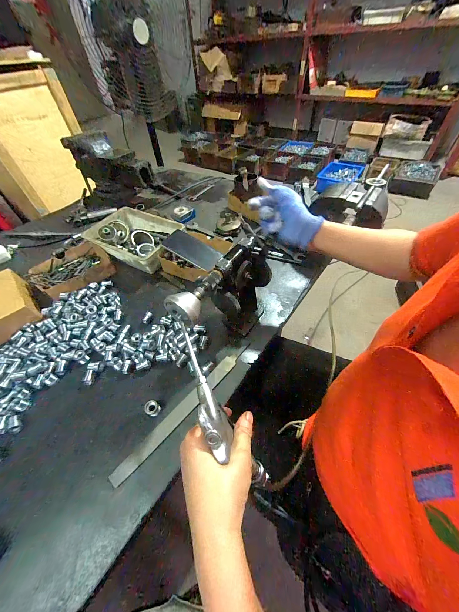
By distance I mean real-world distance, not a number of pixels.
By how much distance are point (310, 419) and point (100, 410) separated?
0.393m

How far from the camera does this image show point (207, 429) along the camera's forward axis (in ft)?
0.696

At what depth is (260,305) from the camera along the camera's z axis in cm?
51.7

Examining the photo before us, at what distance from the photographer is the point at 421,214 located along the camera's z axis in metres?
1.867

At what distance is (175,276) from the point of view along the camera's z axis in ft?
1.953

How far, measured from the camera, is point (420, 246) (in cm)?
35.5

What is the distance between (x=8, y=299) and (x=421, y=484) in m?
0.726

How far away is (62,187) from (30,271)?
1.691 metres

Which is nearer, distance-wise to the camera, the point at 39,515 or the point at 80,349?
the point at 39,515

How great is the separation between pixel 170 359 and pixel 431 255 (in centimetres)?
47.2

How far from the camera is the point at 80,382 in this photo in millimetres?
417

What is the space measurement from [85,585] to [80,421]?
0.195 m

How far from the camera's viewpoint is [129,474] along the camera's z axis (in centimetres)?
32.8

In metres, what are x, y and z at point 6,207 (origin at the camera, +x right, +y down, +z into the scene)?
(-1.603, -0.713, 1.617)

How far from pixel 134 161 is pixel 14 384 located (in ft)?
2.646

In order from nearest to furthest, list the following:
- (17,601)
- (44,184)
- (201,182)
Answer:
1. (17,601)
2. (201,182)
3. (44,184)

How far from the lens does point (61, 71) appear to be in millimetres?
1558

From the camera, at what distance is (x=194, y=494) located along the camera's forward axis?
0.203 m

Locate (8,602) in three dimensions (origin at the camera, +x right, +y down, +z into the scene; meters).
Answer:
(-0.253, 0.341, 0.258)

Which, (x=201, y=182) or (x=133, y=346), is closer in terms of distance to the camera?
(x=133, y=346)

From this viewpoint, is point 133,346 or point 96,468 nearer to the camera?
point 96,468

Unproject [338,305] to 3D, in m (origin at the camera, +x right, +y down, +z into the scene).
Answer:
(0.623, -0.001, 1.284)

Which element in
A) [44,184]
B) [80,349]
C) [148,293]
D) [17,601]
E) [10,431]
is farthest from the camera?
[44,184]
